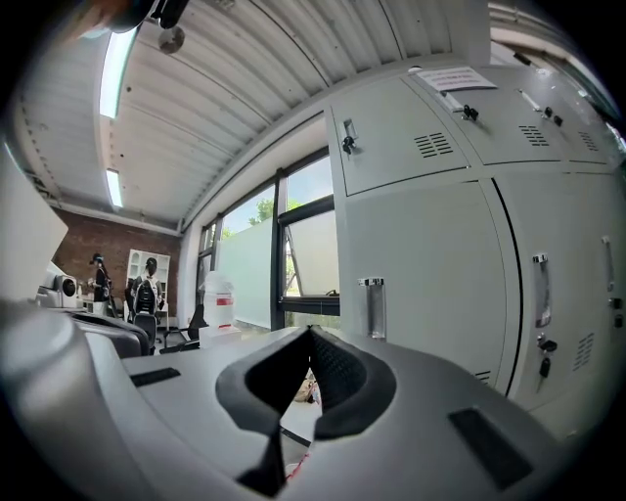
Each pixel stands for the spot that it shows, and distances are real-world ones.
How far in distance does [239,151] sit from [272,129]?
63.6 cm

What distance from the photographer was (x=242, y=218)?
2080mm

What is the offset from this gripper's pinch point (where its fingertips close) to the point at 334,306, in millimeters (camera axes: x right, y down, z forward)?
(162, 337, 907)

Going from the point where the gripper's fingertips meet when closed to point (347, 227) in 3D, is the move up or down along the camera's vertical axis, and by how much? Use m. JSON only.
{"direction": "up", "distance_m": 0.102}

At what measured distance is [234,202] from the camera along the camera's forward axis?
2217 mm

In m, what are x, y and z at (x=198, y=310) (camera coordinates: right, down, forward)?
(-1.471, 0.754, 1.552)

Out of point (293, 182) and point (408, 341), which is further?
point (293, 182)

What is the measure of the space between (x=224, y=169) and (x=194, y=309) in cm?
285.6

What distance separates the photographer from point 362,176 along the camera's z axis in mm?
290

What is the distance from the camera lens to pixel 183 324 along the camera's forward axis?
2.391m

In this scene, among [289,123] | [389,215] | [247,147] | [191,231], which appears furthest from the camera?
[191,231]

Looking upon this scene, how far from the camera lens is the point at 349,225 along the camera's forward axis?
0.920ft

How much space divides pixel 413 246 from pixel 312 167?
156.1cm

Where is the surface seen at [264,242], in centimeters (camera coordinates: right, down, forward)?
(-55.8, -11.7, 167.6)

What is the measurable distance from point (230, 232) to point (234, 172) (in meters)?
0.958

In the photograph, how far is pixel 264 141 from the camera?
1331mm

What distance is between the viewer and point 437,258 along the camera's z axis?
184 mm

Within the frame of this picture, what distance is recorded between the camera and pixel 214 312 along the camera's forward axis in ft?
3.286

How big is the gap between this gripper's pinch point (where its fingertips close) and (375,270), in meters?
0.173

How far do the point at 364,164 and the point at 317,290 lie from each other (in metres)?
1.156

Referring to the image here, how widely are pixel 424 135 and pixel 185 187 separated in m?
3.194

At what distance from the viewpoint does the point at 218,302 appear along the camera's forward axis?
1.025 metres

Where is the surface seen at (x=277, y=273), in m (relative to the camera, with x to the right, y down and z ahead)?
(-0.326, 0.199, 1.345)

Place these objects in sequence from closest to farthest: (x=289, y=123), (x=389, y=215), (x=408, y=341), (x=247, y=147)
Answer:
(x=408, y=341) → (x=389, y=215) → (x=289, y=123) → (x=247, y=147)

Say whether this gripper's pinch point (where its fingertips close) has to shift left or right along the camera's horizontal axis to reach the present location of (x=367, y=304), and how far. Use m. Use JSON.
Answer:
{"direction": "right", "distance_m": 0.098}

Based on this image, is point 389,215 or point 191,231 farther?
point 191,231

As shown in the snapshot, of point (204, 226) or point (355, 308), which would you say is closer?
point (355, 308)
